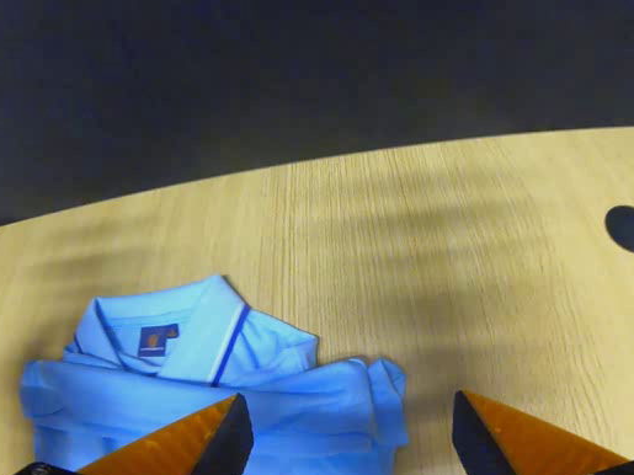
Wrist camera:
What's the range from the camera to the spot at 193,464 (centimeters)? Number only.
9.3
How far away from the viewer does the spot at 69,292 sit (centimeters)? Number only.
34.2
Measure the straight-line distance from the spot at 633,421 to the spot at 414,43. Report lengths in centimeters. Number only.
33.1
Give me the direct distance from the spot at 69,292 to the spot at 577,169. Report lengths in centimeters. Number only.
50.9
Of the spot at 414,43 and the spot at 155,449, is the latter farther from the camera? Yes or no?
No
